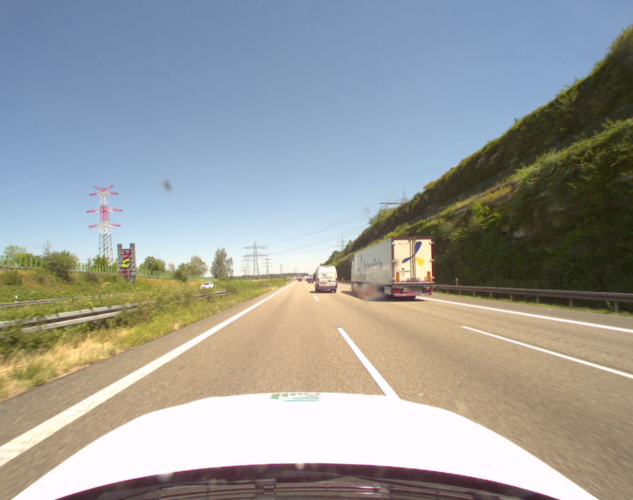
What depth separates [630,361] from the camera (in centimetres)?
563

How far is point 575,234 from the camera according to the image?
59.4 feet

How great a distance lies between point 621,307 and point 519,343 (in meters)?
11.6

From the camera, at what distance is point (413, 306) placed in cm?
1591

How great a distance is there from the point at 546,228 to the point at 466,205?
1177 centimetres

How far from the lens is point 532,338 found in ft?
25.0

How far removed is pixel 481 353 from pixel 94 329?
9.31 meters

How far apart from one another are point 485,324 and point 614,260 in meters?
11.4

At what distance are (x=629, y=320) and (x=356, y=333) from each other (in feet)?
29.8

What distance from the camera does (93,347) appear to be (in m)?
6.58

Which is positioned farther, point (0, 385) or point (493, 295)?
point (493, 295)

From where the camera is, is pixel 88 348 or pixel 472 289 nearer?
pixel 88 348

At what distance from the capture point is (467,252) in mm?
28946

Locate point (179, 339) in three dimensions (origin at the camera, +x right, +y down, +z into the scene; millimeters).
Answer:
(-3560, 2287, 7549)

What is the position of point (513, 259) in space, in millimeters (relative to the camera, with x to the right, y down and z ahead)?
(13907, 771, 23330)

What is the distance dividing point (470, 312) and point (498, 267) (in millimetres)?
13478

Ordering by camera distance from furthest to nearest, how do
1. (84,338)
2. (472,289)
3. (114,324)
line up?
(472,289) > (114,324) > (84,338)

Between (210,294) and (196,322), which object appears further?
(210,294)

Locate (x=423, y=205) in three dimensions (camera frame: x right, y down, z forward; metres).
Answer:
(18.86, -7.65, 58.24)

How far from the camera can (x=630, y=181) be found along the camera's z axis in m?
15.9

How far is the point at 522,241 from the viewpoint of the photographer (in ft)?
73.5

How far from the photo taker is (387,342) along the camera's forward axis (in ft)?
23.9

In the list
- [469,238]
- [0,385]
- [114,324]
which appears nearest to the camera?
[0,385]
